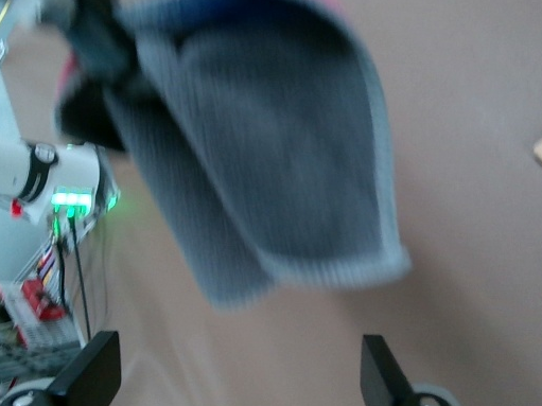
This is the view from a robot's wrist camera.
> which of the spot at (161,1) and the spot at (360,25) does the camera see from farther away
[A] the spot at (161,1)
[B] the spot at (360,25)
[B]
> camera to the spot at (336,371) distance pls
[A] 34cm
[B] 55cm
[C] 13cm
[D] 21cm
[B]
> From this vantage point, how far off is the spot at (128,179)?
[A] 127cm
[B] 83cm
[B]
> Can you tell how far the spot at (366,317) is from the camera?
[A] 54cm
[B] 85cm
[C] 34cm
[A]
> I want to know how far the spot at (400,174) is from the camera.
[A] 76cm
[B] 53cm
[B]
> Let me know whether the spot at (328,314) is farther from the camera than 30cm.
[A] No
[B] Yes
[B]
